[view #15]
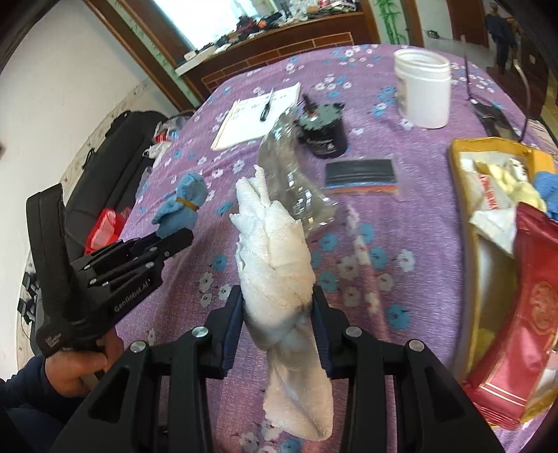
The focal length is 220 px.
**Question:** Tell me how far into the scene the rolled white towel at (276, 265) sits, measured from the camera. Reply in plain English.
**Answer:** It's roughly 0.111 m from the lens.

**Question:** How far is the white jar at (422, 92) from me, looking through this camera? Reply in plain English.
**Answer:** 0.183 m, roughly.

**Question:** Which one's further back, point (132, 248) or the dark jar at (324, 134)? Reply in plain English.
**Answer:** The dark jar at (324, 134) is further.

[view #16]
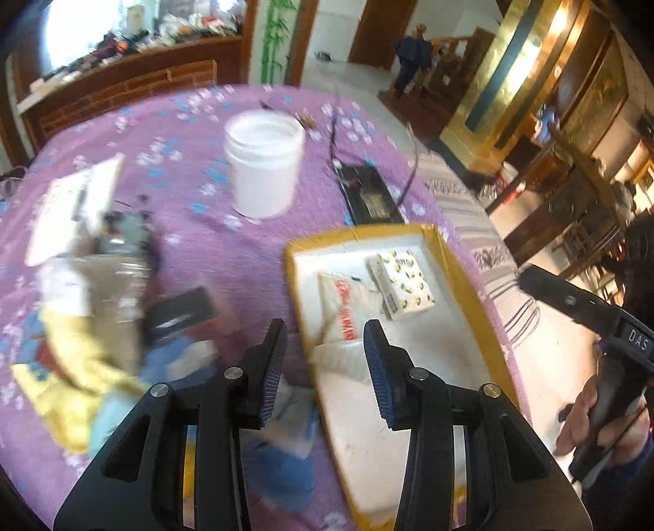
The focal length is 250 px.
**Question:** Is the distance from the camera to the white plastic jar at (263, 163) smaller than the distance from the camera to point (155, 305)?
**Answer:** no

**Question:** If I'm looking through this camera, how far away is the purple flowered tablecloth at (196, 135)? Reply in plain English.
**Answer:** It's 0.368 m away.

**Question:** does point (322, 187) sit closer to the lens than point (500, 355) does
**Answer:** no

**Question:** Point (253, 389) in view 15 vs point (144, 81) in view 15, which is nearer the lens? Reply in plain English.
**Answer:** The closer one is point (253, 389) in view 15.

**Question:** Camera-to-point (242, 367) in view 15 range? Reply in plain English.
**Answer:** Looks like 0.188 m.

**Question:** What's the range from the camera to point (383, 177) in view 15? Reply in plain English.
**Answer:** I'd estimate 0.204 m.

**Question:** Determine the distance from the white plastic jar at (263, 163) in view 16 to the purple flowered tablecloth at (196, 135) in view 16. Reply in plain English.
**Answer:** Close to 0.263 m.

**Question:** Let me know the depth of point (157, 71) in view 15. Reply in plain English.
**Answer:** 1.085 m, roughly.

